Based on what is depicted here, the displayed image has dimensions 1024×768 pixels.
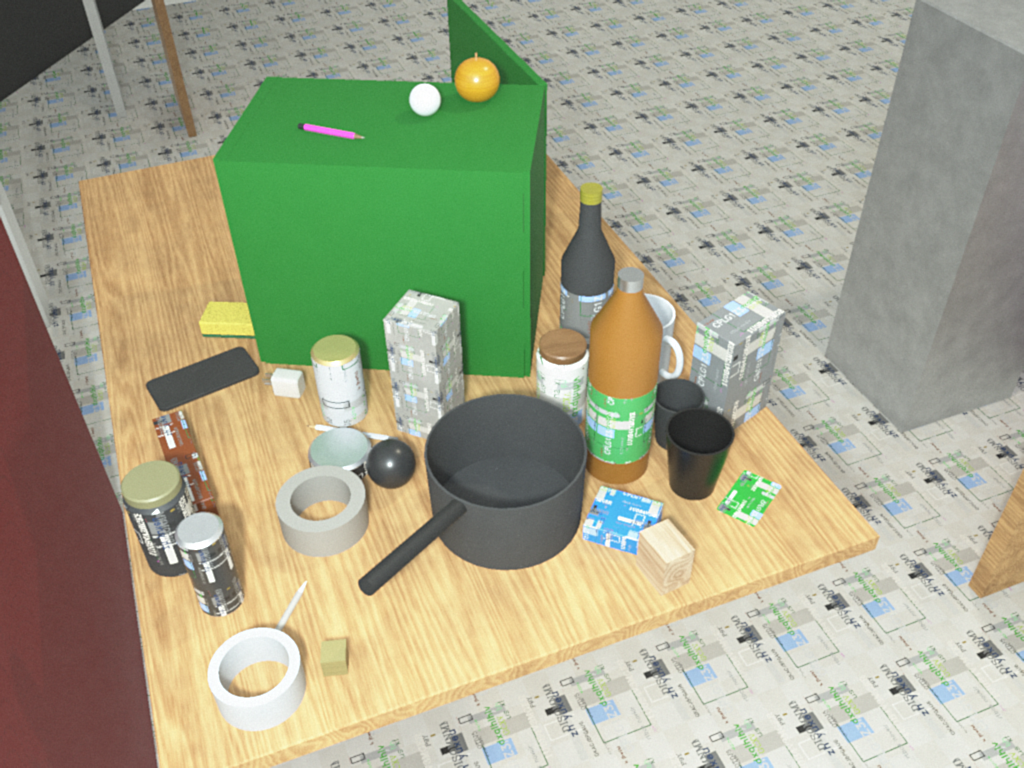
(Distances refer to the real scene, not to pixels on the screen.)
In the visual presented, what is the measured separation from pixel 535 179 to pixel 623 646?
48.27 inches

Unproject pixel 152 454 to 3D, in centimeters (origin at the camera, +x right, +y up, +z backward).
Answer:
(-49.9, -9.8, -138.1)

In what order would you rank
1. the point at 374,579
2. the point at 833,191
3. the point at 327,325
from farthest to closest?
the point at 833,191 → the point at 327,325 → the point at 374,579

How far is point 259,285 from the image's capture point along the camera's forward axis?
142.4 cm

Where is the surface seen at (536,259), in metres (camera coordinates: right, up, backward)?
(0.036, 0.185, -1.481)

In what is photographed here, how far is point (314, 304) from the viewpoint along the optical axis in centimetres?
143.7

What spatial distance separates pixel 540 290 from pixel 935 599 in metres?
1.32

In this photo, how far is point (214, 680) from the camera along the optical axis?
1.06 meters

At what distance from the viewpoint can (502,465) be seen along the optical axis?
4.432 feet

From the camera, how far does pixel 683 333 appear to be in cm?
156.5

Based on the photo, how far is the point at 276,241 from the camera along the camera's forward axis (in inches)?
53.93

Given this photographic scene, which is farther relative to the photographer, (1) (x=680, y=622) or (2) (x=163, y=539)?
(1) (x=680, y=622)

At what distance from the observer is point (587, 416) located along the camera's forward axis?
50.83 inches

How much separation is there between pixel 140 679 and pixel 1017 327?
2.29m

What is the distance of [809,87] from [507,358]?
10.917ft

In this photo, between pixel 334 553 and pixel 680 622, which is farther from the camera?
pixel 680 622

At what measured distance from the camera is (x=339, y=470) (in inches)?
50.69
